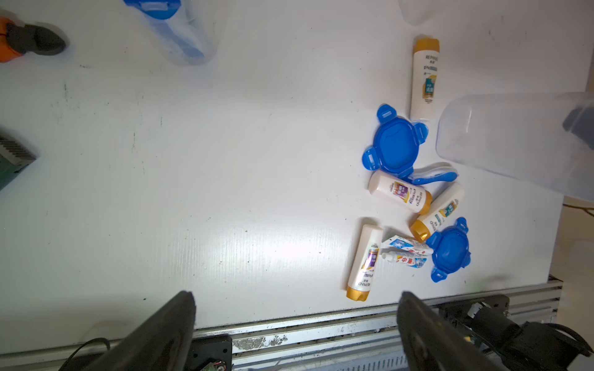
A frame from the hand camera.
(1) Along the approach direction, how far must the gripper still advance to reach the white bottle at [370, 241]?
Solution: around 19.8cm
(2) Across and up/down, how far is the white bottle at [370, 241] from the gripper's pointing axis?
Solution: right: 12.0cm, down: 14.0cm
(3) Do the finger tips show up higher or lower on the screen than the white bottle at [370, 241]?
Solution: lower
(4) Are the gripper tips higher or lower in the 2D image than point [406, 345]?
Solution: higher
